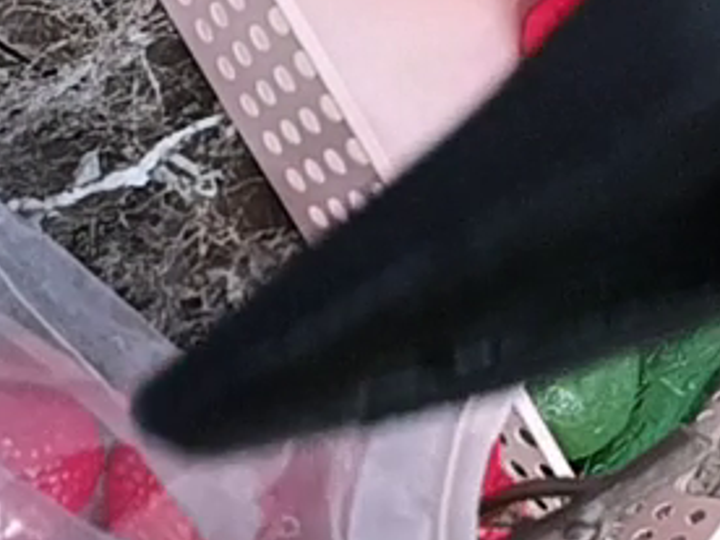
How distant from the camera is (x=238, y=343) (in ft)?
0.20

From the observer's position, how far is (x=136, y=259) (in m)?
0.29

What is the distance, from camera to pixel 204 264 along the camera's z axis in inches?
12.08

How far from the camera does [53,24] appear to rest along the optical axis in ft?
0.95

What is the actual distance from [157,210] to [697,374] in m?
0.23

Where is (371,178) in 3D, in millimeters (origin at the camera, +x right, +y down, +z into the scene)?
(3, -26, 254)

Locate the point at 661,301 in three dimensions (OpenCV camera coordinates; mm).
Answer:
(27, 3, 79)

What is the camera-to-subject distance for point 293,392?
64 millimetres

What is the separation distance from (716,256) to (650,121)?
3.6 centimetres

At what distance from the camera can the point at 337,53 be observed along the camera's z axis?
33.9 cm

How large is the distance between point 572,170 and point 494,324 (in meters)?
0.02

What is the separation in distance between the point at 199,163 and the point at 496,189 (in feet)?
0.88

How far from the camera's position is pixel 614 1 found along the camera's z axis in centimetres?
5.0

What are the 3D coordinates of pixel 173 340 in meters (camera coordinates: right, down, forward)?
(-0.063, 0.024, 0.298)

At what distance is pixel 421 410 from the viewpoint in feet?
0.25

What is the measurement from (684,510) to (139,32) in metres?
0.27

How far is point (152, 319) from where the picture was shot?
0.29 metres
